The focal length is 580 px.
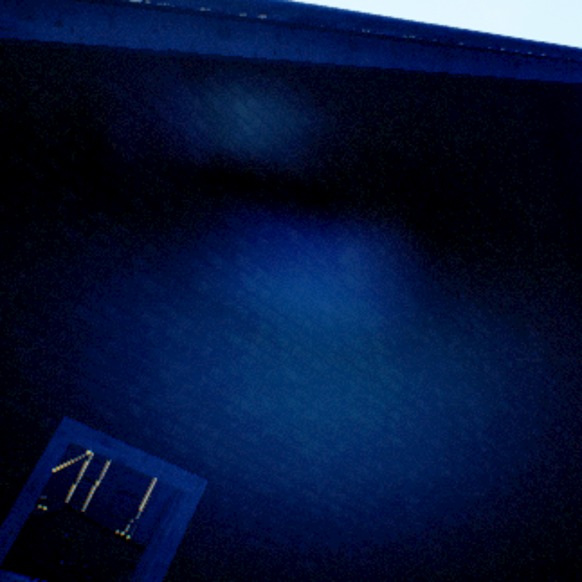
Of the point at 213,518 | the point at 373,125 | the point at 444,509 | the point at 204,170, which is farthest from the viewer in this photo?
the point at 444,509

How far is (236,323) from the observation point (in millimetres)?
3839

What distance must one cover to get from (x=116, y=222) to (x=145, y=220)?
18cm

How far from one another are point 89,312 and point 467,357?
3570 millimetres

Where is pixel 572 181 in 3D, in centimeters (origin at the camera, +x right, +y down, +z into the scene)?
(322, -128, 656)

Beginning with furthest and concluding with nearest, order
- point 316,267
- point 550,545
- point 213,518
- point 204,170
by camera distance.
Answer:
1. point 550,545
2. point 316,267
3. point 213,518
4. point 204,170

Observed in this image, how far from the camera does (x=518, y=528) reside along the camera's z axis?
6122mm

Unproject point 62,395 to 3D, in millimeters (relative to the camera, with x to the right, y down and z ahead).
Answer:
(-1212, 531, 3168)

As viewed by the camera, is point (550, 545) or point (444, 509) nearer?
point (444, 509)

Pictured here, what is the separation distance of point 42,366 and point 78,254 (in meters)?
0.60

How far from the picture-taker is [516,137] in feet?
19.3

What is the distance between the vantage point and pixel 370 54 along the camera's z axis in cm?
372

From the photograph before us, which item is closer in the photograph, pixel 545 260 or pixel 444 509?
pixel 444 509

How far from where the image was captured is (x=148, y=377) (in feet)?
11.4

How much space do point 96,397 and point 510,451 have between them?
14.1 ft

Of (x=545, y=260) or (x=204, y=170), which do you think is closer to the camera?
(x=204, y=170)

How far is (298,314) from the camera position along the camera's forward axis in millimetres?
4165

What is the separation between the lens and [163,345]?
3515 mm

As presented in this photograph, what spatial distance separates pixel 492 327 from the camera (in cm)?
573

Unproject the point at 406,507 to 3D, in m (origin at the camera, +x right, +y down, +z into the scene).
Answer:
(0.92, 1.68, 5.03)

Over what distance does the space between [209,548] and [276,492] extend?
0.55 meters

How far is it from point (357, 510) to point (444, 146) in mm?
3081

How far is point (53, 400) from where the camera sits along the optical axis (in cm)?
314
